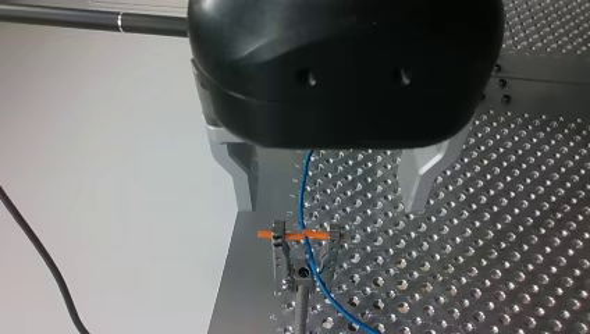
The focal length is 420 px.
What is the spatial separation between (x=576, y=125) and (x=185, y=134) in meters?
0.446

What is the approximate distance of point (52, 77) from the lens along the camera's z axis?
0.557 m

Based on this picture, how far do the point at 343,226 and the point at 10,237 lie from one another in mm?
318

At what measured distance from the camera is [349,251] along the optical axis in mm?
376

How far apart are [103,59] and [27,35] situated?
5.49 inches

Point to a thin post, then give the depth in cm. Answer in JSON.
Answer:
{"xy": [301, 306], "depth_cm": 25.8}

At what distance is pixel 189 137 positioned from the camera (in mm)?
486

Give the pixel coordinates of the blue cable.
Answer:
(302, 188)

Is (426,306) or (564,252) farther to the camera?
(564,252)

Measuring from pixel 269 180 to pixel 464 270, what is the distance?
0.650 ft

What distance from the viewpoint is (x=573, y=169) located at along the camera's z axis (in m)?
0.441

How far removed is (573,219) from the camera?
40.1 cm

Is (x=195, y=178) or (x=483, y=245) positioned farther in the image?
(x=195, y=178)

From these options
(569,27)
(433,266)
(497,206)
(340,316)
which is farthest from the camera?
(569,27)

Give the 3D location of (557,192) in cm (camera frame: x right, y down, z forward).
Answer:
(25.9, 1.3, 42.6)

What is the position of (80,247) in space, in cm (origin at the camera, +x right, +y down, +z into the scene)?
(-20.5, 6.2, 39.6)

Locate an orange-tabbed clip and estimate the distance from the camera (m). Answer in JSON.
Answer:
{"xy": [291, 235], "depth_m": 0.201}

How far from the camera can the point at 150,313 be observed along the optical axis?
355 mm

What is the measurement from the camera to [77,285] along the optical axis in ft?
1.220

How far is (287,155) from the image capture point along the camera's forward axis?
17.57 inches
